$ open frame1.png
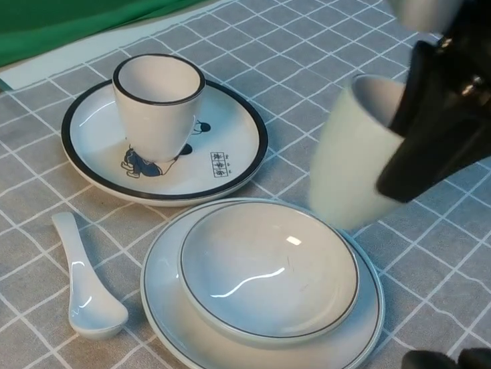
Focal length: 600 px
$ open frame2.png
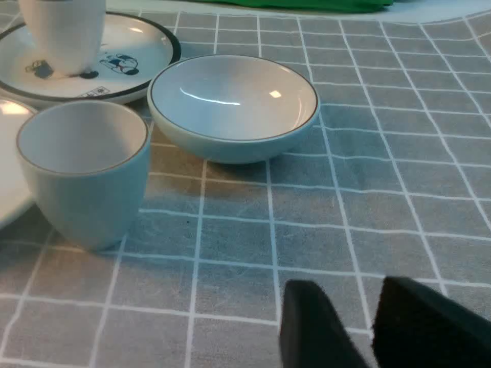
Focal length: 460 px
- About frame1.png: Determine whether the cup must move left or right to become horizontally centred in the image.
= right
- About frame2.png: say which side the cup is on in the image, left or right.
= left
